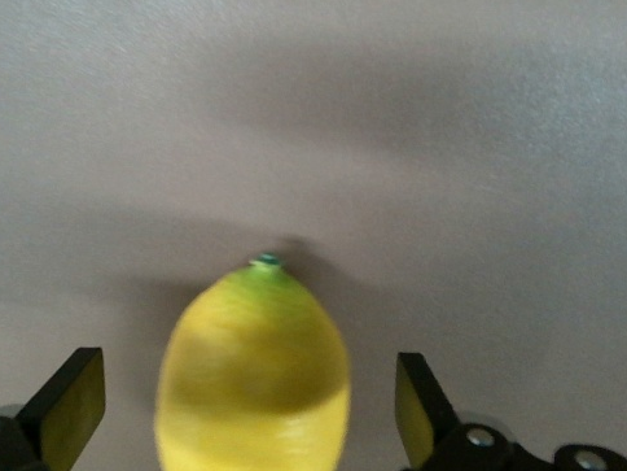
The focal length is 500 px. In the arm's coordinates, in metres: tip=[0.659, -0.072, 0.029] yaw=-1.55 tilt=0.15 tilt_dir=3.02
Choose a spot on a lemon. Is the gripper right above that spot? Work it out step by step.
Lemon: at (253, 383)
Where the gripper would land: (251, 377)
Gap right in the picture: about 0.003 m
Gap up in the picture: about 0.013 m
Picture right, in the arm's axes = (cos(yaw), sin(yaw)) = (cos(-1.55), sin(-1.55)) = (0.021, -1.000)
Picture up, in the arm's axes = (-sin(yaw), cos(yaw)) = (1.000, 0.021)
Move = gap right * picture right + gap up * picture up = 0.003 * (0.021, -1.000) + 0.013 * (1.000, 0.021) = (0.013, -0.003) m
Goal = tip + move = (0.659, -0.072) + (0.013, -0.003) = (0.672, -0.075) m
Length of the move = sqrt(0.013^2 + (-0.003)^2) = 0.013 m
Lined up (within 0.02 m)? 0.013 < 0.02, so yes
